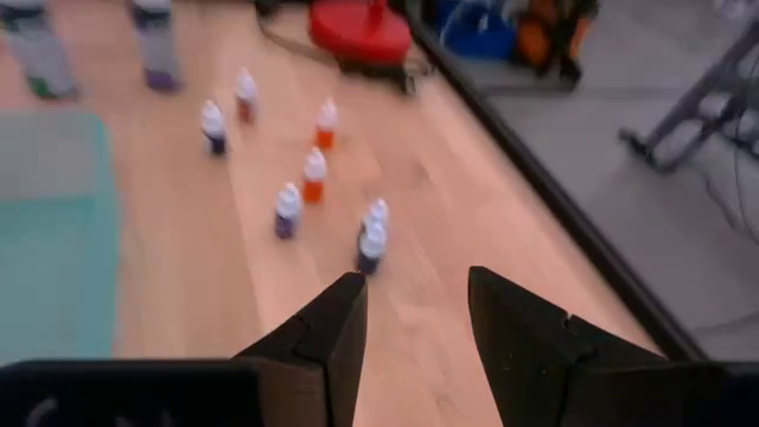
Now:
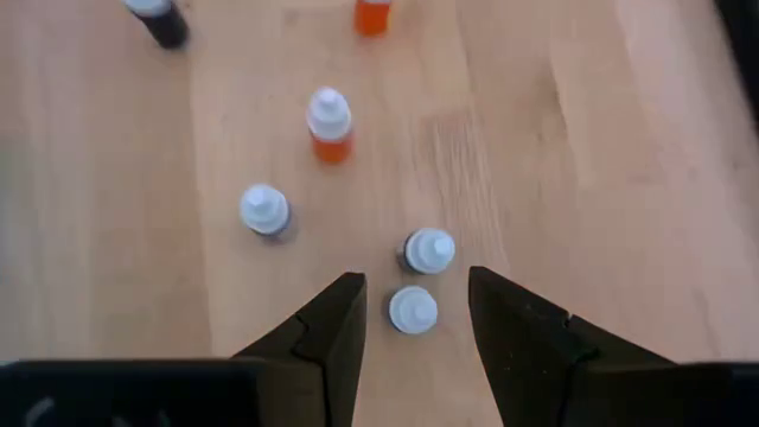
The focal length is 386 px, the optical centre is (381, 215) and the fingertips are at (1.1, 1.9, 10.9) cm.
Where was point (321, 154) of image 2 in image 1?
[308, 196]
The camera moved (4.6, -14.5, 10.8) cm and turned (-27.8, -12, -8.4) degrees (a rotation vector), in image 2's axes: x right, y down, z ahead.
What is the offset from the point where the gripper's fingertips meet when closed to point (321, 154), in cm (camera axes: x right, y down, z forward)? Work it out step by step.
Same point in image 1: (308, 196)
Lens distortion: small
Without the rotation = (308, 196) rotated by (27.8, 12, 8.4) degrees = (405, -18)
Disparity in y = -18 - 154 = -172 px
Pixels from centre = -18 - 215 = -233 px
Depth = (focal length · move down - pixels from centre · move ahead) / disparity = (386 · (-14.5) - (-233) · 10.8) / (-172) = (-5597 - (-2516.4)) / (-172) = -3080.6 / (-172) = 17.9 cm
Right of the camera = (x - centre x) · depth / focal length = (321 - 381) · 17.9 / 386 = -2.8 cm
Down from the camera = (y - centre y) · depth / focal length = (154 - 215) · 17.9 / 386 = -2.8 cm
Offset = (right, down, depth) - fingertips = (-2.8, -2.8, 17.9) - (1.1, 1.9, 10.9) = (-3.9, -4.7, 7.0) cm
Between the fingers? no
